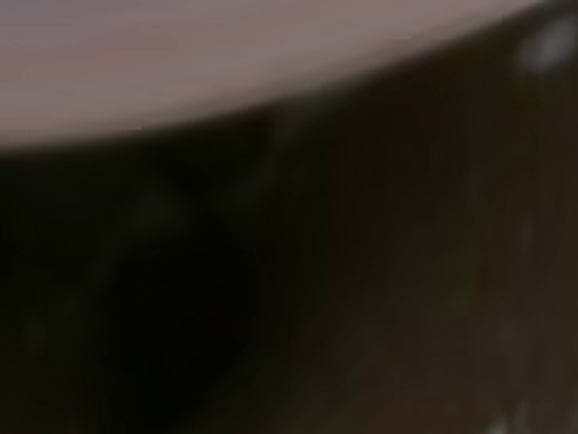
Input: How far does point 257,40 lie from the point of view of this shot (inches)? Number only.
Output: 3.3
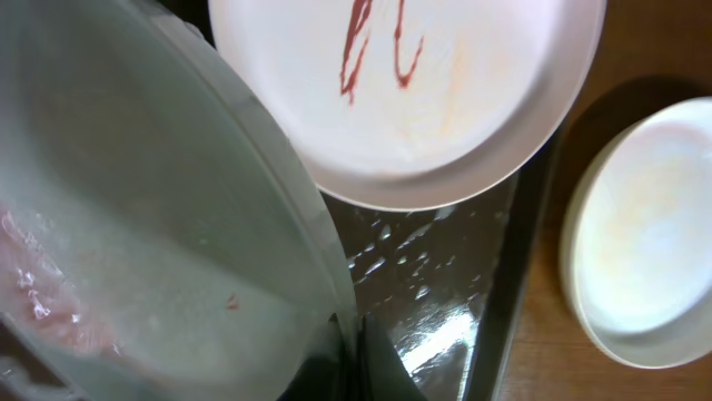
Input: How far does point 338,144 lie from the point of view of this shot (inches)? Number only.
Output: 7.5
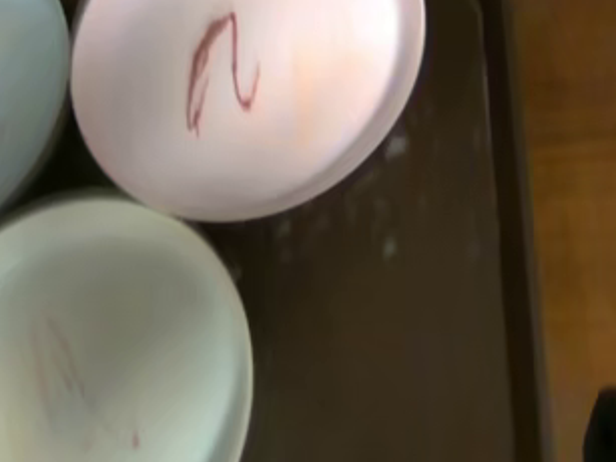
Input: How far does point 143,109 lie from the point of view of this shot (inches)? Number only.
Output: 13.4
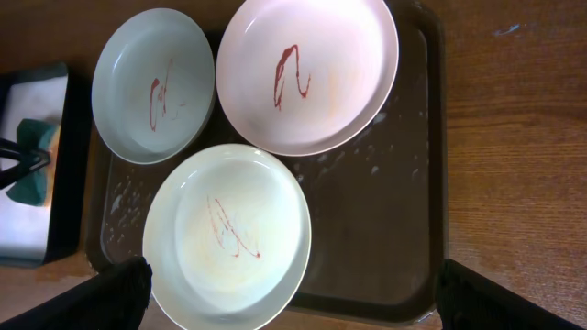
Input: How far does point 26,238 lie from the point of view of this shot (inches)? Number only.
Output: 15.8
